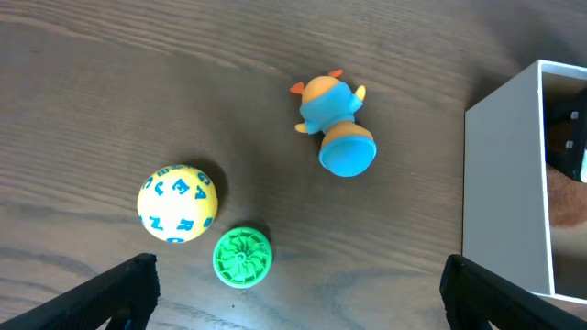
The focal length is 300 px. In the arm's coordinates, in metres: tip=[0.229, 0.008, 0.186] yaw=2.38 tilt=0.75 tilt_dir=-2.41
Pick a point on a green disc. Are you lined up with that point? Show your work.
Green disc: at (242, 255)
Spot straight below the gripper: (278, 260)
Gap right in the image: about -0.031 m
Gap up in the image: about 0.004 m
Image right, in the arm's axes = (cos(yaw), sin(yaw)) = (cos(2.38), sin(2.38)) = (-0.724, 0.690)
Image up, in the arm's axes = (-sin(yaw), cos(yaw)) = (-0.690, -0.724)
Move = gap right * image right + gap up * image up = -0.031 * (-0.724, 0.690) + 0.004 * (-0.690, -0.724) = (0.020, -0.024) m
New position = tip + move = (0.229, 0.008) + (0.020, -0.024) = (0.249, -0.016) m
Length of the move = sqrt(0.020^2 + (-0.024)^2) = 0.031 m
Lined up (within 0.02 m)? 0.031 >= 0.02, so no
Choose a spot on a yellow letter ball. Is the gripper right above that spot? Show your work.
Yellow letter ball: at (177, 203)
Spot straight below the gripper: (278, 260)
Gap right in the image: about -0.081 m
Gap up in the image: about 0.042 m
Image right, in the arm's axes = (cos(yaw), sin(yaw)) = (cos(2.38), sin(2.38)) = (-0.724, 0.690)
Image up, in the arm's axes = (-sin(yaw), cos(yaw)) = (-0.690, -0.724)
Move = gap right * image right + gap up * image up = -0.081 * (-0.724, 0.690) + 0.042 * (-0.690, -0.724) = (0.030, -0.086) m
New position = tip + move = (0.229, 0.008) + (0.030, -0.086) = (0.259, -0.078) m
Length of the move = sqrt(0.030^2 + (-0.086)^2) = 0.091 m
Lined up (within 0.02 m)? 0.091 >= 0.02, so no
